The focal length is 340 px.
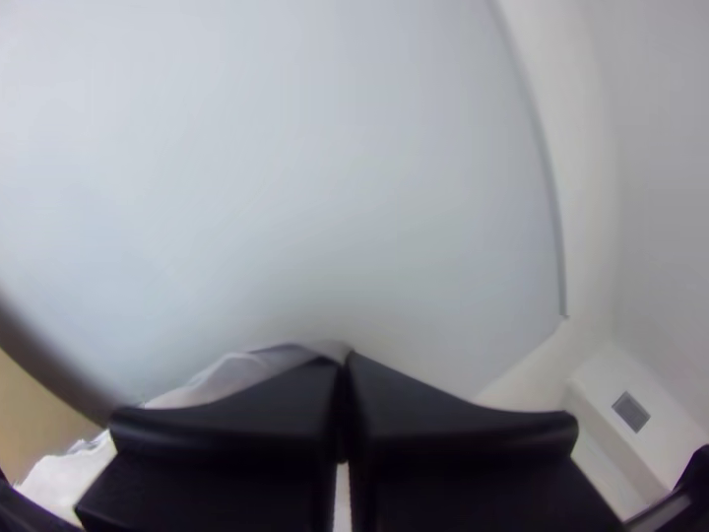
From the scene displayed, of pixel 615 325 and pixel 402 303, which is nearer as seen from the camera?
pixel 402 303

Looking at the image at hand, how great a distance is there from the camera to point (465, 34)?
1.965 feet

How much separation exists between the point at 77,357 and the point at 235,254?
0.49 meters

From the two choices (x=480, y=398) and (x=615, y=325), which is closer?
(x=480, y=398)

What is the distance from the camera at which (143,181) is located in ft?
1.70

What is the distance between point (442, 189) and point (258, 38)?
0.50m

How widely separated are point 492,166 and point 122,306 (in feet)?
2.98

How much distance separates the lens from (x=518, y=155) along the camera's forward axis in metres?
0.78

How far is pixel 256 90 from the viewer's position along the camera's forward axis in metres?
0.53

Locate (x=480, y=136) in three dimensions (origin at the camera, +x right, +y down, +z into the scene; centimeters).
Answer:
(29.6, -30.4, 71.9)

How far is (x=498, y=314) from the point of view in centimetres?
101.2

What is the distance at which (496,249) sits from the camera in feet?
2.91

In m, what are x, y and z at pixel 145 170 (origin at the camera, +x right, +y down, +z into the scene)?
(-0.376, -0.174, 0.513)

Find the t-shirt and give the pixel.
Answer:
(227,372)

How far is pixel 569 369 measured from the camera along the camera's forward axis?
148.5 cm

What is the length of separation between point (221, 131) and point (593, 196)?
115.6cm

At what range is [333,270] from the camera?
0.73 metres

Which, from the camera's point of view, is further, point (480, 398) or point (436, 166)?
point (480, 398)
